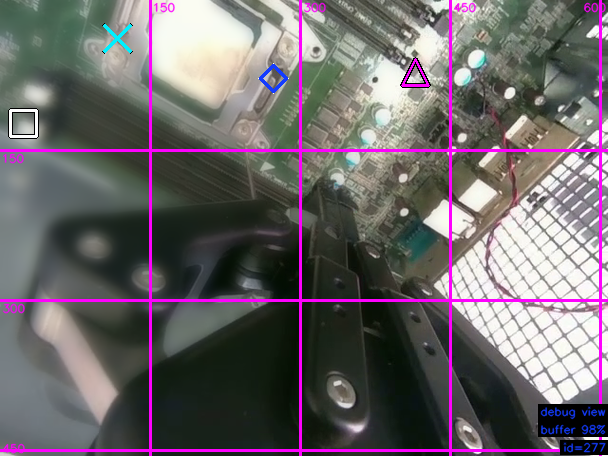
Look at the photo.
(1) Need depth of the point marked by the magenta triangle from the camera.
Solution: It's roughly 169 mm from the lens.
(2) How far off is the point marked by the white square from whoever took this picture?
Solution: The point marked by the white square sits about 188 mm away.
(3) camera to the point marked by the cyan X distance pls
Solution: 177 mm from the camera.
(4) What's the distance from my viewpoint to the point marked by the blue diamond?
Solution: The depth is 185 mm.
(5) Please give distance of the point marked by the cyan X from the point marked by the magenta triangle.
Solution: It's about 140 mm.
